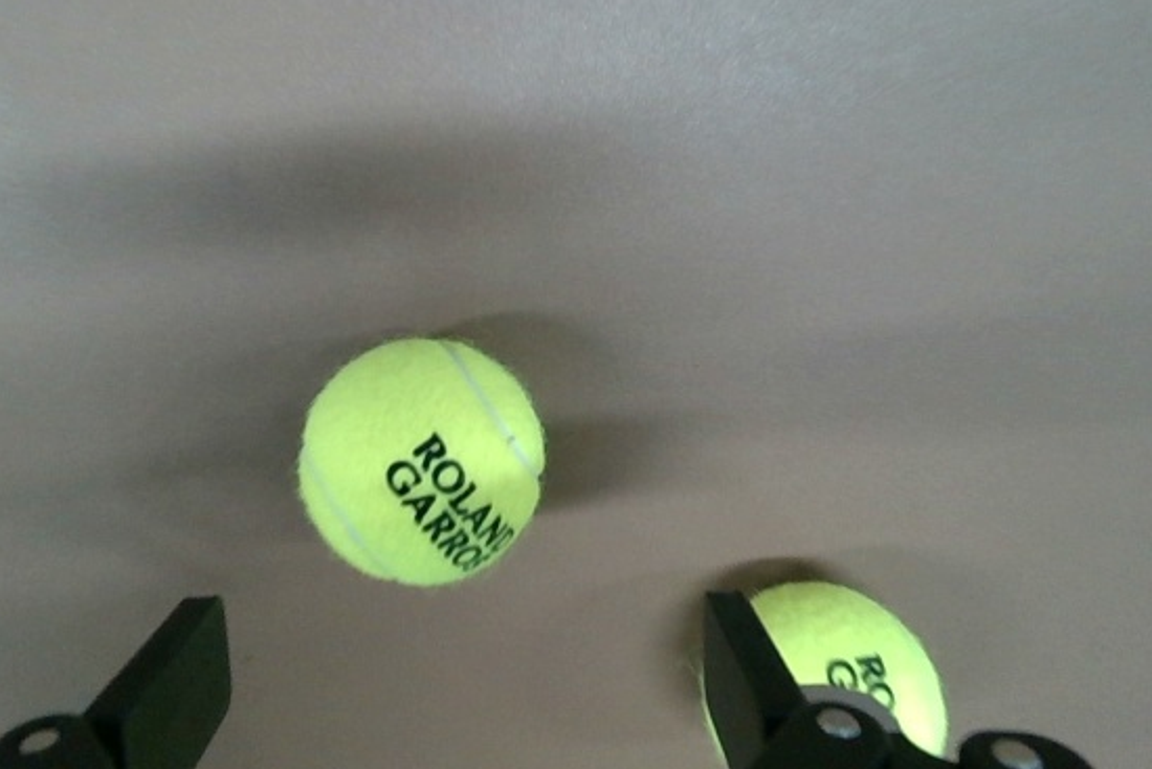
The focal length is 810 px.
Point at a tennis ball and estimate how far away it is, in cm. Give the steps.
Position in the image: (419, 466)
Edges: (402, 581), (442, 341)
Span in the image = sqrt((442 - 402)^2 + (581 - 341)^2) = 243 px
True span: about 6.6 cm
Distance from the camera = focal length * true span / span in the image = 810 * 6.6 / 243 = 22.0 cm
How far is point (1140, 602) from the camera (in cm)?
27.5
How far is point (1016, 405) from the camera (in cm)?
25.8
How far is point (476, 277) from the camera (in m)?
0.25
